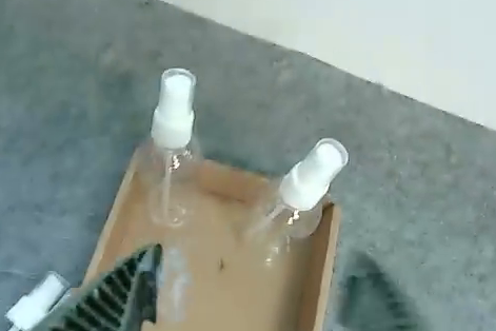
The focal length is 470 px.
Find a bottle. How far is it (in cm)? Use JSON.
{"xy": [171, 158], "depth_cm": 28.9}
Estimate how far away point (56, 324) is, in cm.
8.6
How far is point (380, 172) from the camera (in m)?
0.40
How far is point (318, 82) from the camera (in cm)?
43.2
